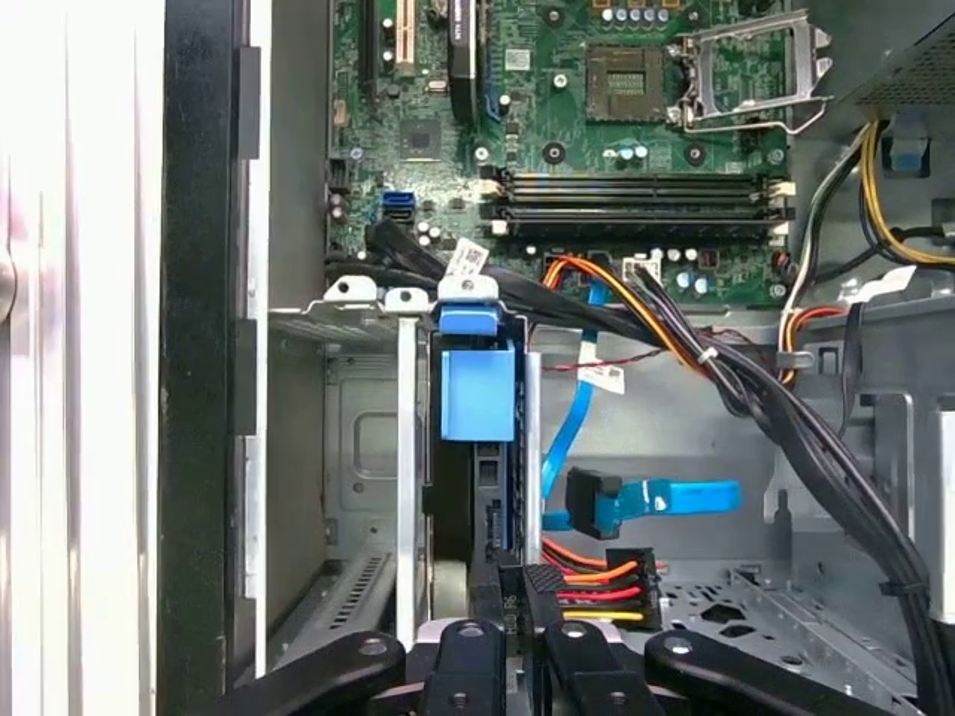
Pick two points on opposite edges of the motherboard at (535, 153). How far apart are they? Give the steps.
Real size ≈ 24.4 cm
Opposite edges: (332, 153), (787, 153)
Size in the image = 787 − 332 = 455 px
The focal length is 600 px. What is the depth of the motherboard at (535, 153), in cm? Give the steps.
Distance from the camera = focal length × real size ÷ size in the image = 600 × 24.4 ÷ 455 = 32.2 cm
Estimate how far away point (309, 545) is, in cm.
28.5
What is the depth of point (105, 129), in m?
0.338
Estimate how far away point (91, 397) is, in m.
0.337
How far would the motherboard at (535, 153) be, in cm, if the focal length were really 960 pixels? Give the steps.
Distance from the camera = focal length × real size ÷ size in the image = 960 × 24.4 ÷ 455 = 51.5 cm
